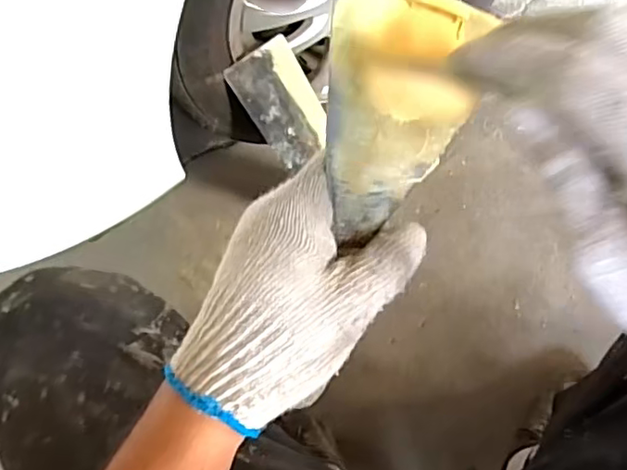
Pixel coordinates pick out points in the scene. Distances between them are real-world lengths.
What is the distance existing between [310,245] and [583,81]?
13.3cm

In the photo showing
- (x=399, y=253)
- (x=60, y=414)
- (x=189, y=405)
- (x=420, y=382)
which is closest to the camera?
(x=189, y=405)

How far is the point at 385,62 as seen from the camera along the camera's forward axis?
0.812 feet

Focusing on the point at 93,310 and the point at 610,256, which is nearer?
the point at 610,256

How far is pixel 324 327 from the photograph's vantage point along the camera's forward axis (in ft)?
0.830

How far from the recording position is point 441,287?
87.9cm

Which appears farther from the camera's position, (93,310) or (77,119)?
(77,119)

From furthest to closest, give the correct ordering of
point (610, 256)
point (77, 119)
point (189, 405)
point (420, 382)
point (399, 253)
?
point (420, 382) → point (77, 119) → point (399, 253) → point (189, 405) → point (610, 256)

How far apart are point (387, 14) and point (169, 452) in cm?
19.4

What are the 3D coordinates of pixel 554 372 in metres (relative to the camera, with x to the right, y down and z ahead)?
(0.332, 0.189, 0.801)

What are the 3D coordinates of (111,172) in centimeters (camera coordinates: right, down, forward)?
(-23.4, -7.6, 75.0)

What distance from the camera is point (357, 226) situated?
286 millimetres

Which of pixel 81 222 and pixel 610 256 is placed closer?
pixel 610 256

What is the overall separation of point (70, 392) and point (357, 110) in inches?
13.29

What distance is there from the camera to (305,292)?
0.253m

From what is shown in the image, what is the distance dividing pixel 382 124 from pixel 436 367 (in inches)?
24.96

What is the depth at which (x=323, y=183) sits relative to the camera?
0.866 ft

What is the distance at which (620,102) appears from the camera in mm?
159

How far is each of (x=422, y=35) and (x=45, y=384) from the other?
0.375 meters

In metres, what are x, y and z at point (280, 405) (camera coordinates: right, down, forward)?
(-0.012, 0.069, 0.256)

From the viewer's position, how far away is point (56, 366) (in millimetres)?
482

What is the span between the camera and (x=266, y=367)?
24.9 cm

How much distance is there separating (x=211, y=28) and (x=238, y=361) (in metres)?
0.507
